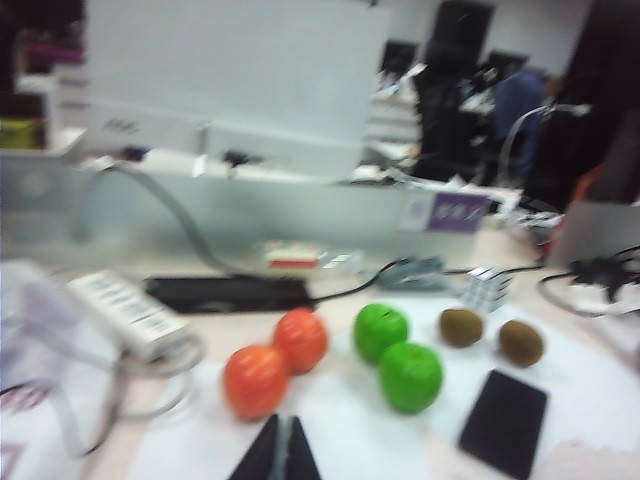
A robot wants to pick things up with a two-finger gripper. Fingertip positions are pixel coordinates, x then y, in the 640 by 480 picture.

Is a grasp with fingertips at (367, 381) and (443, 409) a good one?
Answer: No

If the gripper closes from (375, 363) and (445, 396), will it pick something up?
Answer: Yes

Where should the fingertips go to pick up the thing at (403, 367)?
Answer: [[373, 366], [446, 392]]

